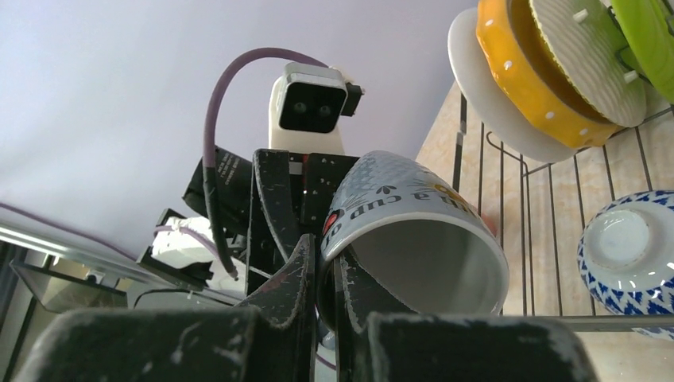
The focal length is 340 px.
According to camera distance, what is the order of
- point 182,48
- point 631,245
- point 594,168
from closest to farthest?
point 631,245 → point 594,168 → point 182,48

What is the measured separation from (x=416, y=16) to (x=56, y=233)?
0.97 m

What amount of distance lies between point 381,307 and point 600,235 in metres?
0.27

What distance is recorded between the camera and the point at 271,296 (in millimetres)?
81

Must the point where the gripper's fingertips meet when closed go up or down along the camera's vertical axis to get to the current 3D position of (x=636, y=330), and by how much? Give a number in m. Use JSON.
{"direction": "down", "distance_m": 0.084}

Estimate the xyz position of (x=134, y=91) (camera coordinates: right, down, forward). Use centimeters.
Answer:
(-43.9, -22.1, 73.8)

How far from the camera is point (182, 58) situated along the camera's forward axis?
2.415ft

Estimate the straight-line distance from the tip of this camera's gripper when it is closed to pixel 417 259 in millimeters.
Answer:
44

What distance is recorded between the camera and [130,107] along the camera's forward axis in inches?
29.30

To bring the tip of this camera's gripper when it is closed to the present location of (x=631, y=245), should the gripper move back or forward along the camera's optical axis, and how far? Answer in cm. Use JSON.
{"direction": "forward", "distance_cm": 9.3}

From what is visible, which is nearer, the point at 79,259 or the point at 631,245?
the point at 631,245

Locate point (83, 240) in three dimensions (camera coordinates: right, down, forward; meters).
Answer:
(-0.595, 0.111, 0.798)

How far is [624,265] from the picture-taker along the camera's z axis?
0.24 meters

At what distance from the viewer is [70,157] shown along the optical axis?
75.1cm

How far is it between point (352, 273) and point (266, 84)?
74.9 cm

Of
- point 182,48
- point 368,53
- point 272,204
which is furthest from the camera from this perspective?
point 368,53

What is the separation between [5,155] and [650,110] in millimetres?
1100

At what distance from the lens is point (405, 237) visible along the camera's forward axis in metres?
0.16

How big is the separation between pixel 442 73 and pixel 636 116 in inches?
22.37

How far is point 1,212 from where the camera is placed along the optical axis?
0.76 m

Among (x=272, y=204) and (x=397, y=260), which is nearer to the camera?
(x=397, y=260)

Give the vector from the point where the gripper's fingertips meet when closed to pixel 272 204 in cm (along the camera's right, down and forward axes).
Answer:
(-3.4, -1.4, 5.4)

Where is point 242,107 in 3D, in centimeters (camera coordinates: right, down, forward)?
(-21.7, -19.4, 78.1)

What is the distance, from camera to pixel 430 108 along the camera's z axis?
84.9cm

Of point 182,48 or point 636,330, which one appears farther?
point 182,48

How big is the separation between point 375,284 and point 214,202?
0.22m

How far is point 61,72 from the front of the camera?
707 mm
